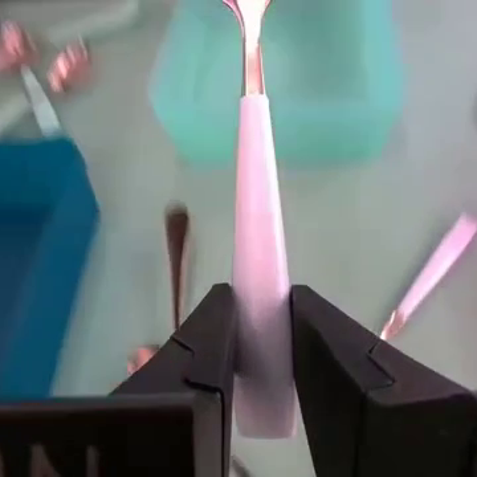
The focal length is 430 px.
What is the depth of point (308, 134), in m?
0.336
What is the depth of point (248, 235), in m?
0.105
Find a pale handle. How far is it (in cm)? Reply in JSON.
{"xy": [264, 390], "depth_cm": 9.6}
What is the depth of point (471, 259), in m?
0.298
